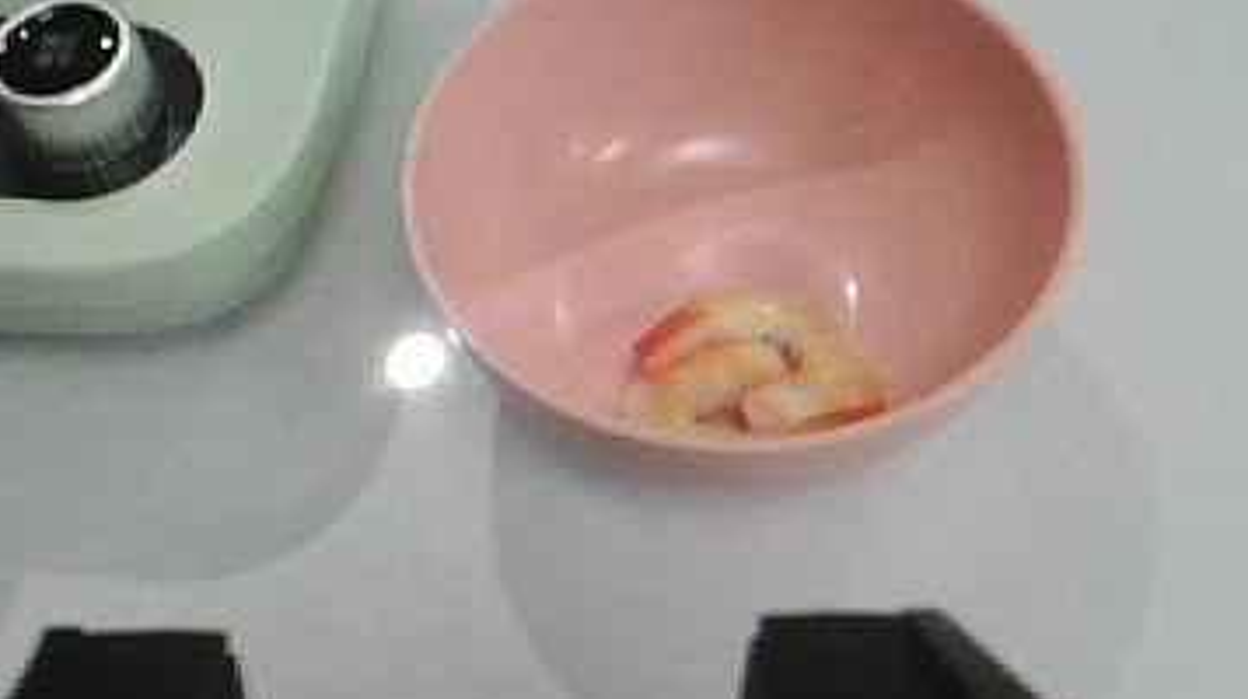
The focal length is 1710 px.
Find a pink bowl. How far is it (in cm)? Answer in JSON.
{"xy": [700, 110], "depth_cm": 39.2}
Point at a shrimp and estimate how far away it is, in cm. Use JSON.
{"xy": [732, 361], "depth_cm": 35.1}
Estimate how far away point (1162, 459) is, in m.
0.355
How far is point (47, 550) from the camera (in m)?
0.378
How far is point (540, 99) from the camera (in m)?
0.379
